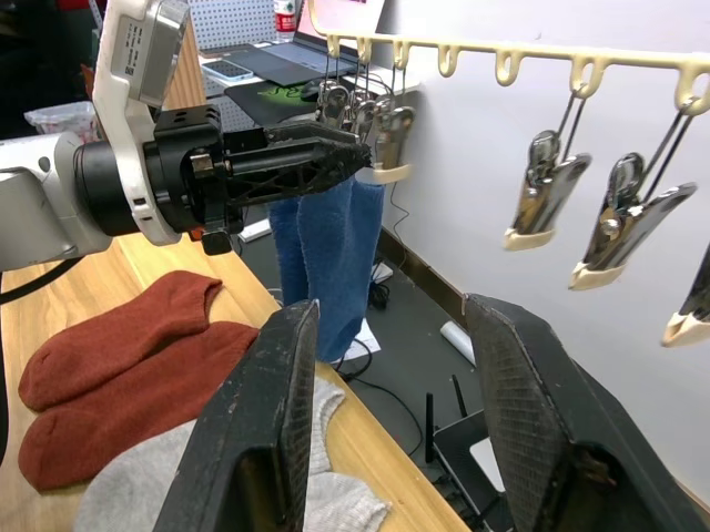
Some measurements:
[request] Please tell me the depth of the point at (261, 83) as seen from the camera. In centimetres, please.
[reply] 108.3 cm
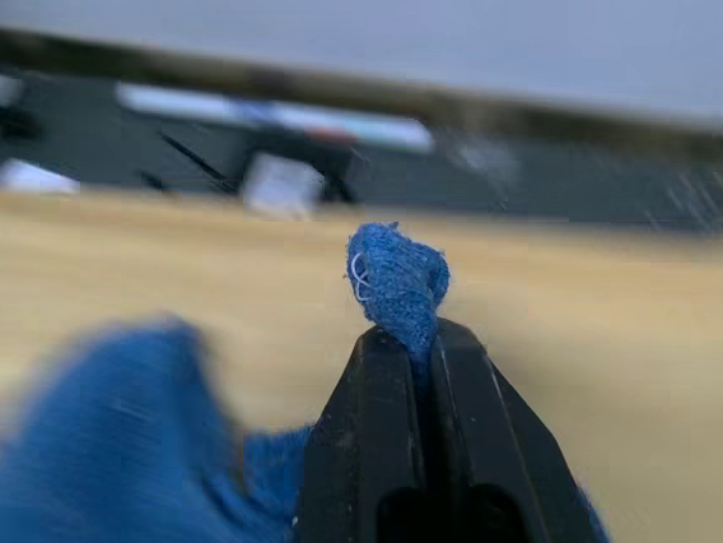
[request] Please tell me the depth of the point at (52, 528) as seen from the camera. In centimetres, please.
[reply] 8.9 cm
